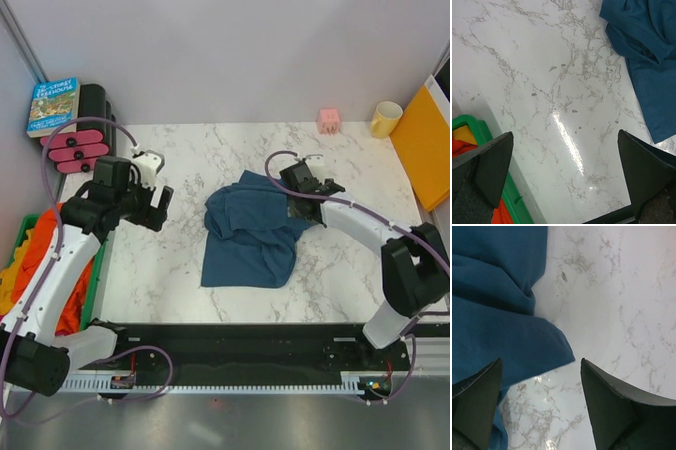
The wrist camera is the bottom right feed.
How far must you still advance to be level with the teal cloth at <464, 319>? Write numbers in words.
Four centimetres
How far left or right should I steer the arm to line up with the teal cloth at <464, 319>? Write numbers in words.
Left by seven centimetres
